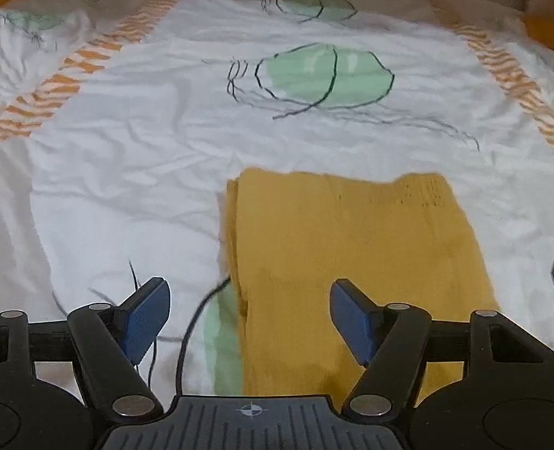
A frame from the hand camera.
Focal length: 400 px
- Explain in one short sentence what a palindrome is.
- A palindrome is a word or phrase that reads the same forwards and backwards.
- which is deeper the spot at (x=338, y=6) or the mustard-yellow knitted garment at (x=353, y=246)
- The spot at (x=338, y=6).
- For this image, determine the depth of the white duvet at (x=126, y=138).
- Around 17.3 in.
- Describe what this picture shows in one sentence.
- A mustard-yellow piece of fabric lies on a white cloth printed with green shapes, dark curved lines and orange stripes, with black gripper parts visible along the bottom edge.
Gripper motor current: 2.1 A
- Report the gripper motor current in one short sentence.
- The gripper motor current is 2.1 A.
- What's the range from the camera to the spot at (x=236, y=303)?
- Around 11.3 in.
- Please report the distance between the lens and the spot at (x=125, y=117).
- Around 18.7 in.
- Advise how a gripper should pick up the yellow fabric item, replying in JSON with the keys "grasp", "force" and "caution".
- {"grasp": "pinch a fold or raised edge of the fabric", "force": "light but firm enough to stop it slipping", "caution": "avoid catching the white cloth underneath"}
